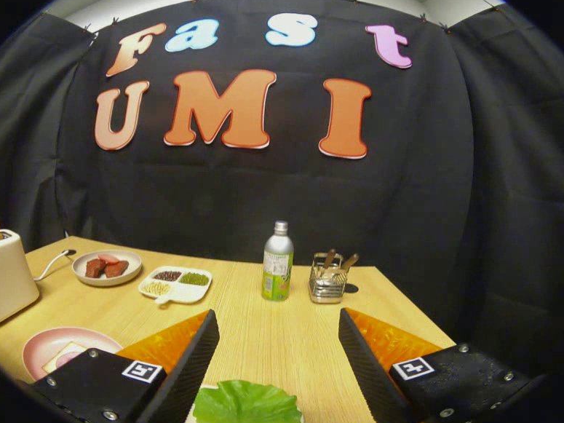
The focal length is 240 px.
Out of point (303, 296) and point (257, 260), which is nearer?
point (303, 296)

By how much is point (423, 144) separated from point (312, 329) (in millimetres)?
774

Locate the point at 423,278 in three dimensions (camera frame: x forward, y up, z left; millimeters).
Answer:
(776, -294, -547)

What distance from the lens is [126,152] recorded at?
2.521 feet

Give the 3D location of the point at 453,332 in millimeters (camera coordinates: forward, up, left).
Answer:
(655, -554, -694)

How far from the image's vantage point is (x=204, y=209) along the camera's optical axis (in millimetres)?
786

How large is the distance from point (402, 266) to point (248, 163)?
68.9 cm

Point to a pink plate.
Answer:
(54, 349)

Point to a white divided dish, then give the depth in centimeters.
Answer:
(175, 283), 47.5 centimeters

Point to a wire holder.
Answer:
(328, 280)

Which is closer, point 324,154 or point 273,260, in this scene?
point 273,260

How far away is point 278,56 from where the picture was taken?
676 millimetres

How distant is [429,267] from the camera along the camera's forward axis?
769mm

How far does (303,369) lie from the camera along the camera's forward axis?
0.267 meters

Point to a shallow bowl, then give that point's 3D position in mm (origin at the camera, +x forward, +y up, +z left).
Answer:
[106, 268], at (472, -163, 446)

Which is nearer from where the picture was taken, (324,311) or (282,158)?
(324,311)

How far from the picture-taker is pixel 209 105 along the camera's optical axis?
71.4 cm

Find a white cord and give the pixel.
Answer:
(62, 254)

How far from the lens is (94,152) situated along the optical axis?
785 millimetres

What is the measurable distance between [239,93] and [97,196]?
79.2 centimetres

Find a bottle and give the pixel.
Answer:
(279, 260)

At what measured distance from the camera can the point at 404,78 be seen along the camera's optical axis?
0.680 metres

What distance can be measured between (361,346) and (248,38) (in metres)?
1.011
